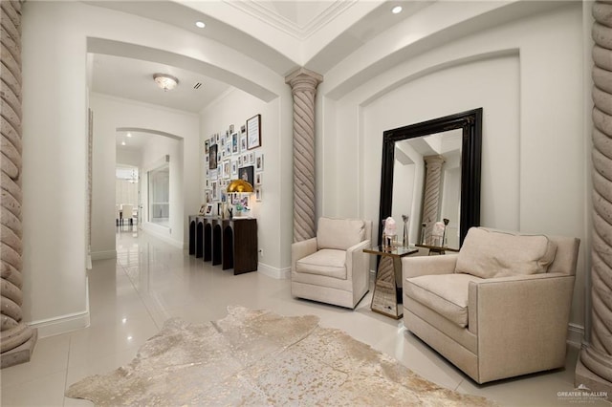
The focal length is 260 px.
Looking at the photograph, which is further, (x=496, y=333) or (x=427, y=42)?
(x=427, y=42)

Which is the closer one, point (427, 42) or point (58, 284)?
point (58, 284)

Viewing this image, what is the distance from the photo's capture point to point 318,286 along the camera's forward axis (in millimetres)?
2785

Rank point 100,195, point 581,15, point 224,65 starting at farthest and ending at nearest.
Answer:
point 100,195 → point 224,65 → point 581,15

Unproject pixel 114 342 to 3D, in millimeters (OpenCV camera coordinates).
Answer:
(-1518, 1101, 2059)

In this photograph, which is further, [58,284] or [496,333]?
[58,284]

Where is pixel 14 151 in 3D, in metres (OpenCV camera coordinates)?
(-2.16, -0.39, 1.93)

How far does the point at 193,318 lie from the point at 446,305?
2160mm

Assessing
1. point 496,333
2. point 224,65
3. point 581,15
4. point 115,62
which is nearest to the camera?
point 496,333

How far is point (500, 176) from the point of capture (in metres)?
2.49

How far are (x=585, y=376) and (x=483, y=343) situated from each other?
63 cm

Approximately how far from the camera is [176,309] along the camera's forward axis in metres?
2.69

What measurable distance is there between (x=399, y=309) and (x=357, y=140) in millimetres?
2293

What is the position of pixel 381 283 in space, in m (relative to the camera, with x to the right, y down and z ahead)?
(0.81, 0.86, 2.80)

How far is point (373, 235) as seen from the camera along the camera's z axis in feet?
11.7

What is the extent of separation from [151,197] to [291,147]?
7.71 m

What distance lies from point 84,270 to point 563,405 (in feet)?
11.6

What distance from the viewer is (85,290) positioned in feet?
7.77

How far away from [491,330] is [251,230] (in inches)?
132

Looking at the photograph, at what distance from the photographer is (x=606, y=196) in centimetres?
154

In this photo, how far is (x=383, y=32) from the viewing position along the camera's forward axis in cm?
303

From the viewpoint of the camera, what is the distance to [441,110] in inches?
115

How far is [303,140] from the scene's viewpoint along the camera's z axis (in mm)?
3730
